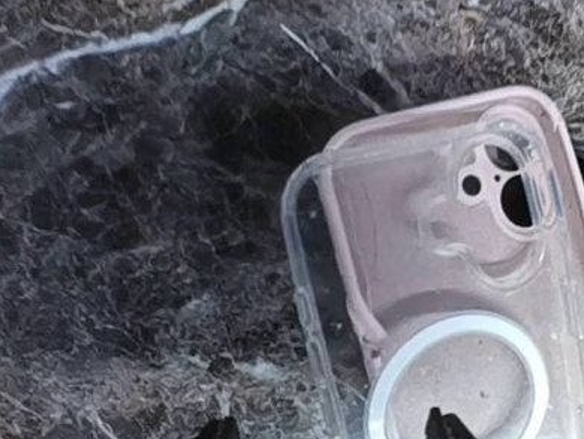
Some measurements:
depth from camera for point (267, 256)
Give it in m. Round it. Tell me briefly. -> The depth is 0.16 metres.
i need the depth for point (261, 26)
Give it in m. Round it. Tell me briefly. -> I'd estimate 0.16 metres.
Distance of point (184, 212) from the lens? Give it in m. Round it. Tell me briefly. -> Approximately 0.15 metres.
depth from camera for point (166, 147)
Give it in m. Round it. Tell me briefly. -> Close to 0.15 metres.
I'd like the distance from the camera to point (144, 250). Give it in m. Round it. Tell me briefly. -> Around 0.15 metres.
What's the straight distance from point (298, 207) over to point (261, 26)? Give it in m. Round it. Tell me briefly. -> It's about 0.06 metres.
